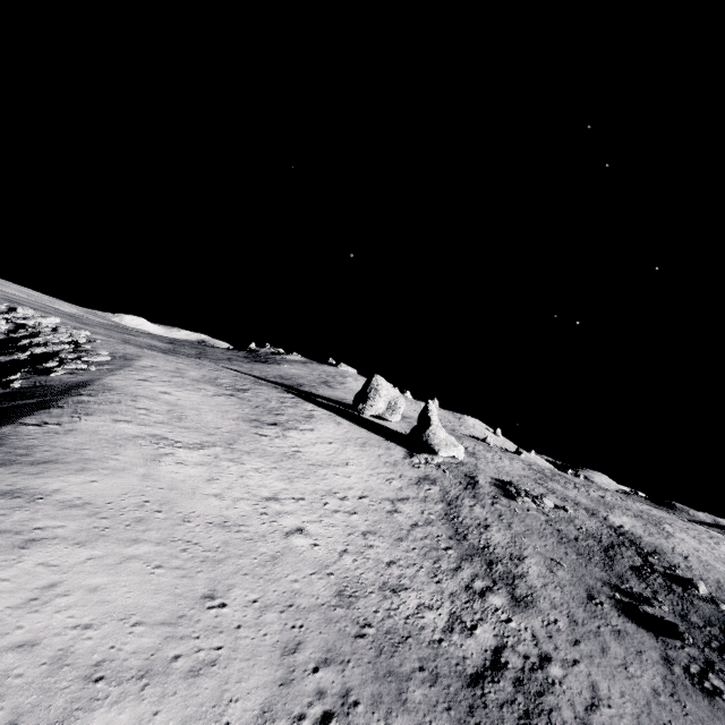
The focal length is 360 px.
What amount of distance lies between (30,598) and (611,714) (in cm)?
2178

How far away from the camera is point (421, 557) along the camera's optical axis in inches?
908

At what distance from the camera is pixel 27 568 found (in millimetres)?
11141

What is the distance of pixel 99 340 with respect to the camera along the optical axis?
40344 mm

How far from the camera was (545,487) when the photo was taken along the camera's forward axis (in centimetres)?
4359

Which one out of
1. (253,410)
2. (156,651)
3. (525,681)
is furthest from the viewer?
(253,410)

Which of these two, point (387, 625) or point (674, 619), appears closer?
point (387, 625)

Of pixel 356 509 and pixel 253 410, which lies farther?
pixel 253 410

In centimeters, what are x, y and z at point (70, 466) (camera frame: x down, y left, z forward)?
(483, 1360, 1691)

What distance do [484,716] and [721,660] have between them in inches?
686

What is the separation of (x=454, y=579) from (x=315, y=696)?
12897 millimetres

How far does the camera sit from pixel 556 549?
28.8m

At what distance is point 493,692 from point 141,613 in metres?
13.6

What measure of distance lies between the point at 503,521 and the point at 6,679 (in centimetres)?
3163

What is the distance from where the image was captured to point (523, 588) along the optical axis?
2298cm

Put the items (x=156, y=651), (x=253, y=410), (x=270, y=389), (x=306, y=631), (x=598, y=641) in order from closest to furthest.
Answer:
(x=156, y=651) < (x=306, y=631) < (x=598, y=641) < (x=253, y=410) < (x=270, y=389)

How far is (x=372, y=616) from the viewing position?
645 inches

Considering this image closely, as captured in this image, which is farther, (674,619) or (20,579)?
(674,619)

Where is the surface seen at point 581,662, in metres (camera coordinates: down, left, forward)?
(14.71, -10.76, 17.80)

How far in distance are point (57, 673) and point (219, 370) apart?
146ft

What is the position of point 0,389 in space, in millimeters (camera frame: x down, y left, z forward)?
(1851, 25164, 25203)

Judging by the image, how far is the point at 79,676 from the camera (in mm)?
8984

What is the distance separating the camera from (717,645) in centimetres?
2148
